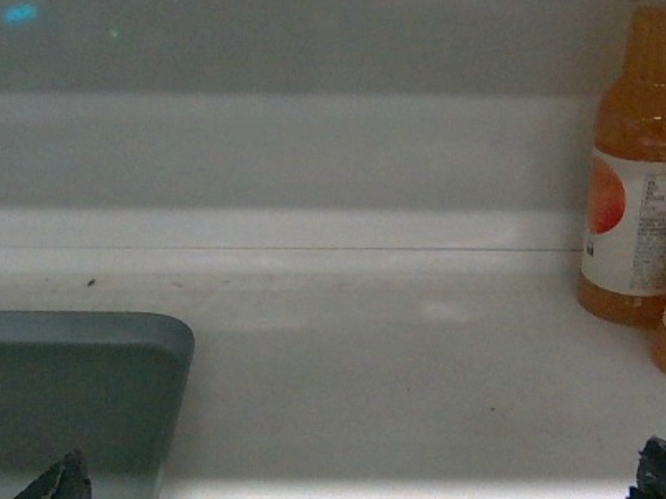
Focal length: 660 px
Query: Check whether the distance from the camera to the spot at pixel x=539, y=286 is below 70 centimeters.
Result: Yes
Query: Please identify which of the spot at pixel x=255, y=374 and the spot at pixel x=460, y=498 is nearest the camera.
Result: The spot at pixel x=460, y=498
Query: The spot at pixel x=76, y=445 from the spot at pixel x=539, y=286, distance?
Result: 31.1 centimeters
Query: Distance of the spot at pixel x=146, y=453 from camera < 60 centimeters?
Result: Yes
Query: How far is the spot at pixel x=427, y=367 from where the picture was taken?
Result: 36.8 centimeters
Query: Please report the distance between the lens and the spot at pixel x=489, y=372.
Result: 36.5 centimeters
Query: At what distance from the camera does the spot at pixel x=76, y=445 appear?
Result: 28.9 centimeters
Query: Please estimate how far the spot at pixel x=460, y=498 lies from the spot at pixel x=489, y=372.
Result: 10.1 centimeters
